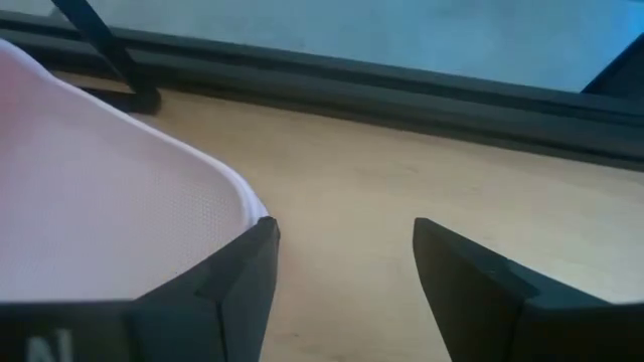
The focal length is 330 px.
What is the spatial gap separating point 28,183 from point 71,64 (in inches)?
3.13

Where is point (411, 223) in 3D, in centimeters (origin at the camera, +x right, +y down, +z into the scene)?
(3.9, 1.8, 13.7)

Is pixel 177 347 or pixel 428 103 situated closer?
pixel 177 347

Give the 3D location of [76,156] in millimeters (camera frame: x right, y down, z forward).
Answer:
(-97, -10, 130)

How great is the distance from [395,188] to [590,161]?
85 mm

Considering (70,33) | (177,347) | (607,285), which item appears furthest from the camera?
(70,33)

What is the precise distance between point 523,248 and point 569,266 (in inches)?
0.67

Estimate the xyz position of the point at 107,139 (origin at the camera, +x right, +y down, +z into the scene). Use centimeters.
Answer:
(-8.7, -1.7, 13.3)

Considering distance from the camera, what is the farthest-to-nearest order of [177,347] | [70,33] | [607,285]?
[70,33] → [607,285] → [177,347]

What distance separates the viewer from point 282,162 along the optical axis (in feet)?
0.50

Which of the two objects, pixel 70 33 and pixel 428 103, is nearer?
pixel 428 103

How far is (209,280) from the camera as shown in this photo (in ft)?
0.21

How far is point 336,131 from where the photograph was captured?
15.6 cm

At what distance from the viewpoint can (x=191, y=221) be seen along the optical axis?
131 millimetres

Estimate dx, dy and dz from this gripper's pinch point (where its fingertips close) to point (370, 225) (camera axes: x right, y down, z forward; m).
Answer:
(0.011, 0.000, 0.028)

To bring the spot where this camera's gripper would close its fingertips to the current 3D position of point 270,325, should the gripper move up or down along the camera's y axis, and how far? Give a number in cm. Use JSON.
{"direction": "down", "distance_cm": 3.7}

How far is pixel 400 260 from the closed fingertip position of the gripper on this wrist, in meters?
0.03

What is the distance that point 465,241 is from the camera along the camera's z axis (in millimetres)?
83

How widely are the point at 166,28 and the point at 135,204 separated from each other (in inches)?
4.52

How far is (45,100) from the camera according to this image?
12.9 cm

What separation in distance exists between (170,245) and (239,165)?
0.05 meters

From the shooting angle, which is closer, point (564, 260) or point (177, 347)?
point (177, 347)

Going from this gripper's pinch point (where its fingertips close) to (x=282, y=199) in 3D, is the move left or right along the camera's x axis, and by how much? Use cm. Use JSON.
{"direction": "left", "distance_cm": 2.7}

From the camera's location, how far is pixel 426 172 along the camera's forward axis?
0.14 metres

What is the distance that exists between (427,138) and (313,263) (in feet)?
0.25

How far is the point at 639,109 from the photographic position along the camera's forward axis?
0.424 feet

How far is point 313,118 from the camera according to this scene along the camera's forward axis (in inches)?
6.29
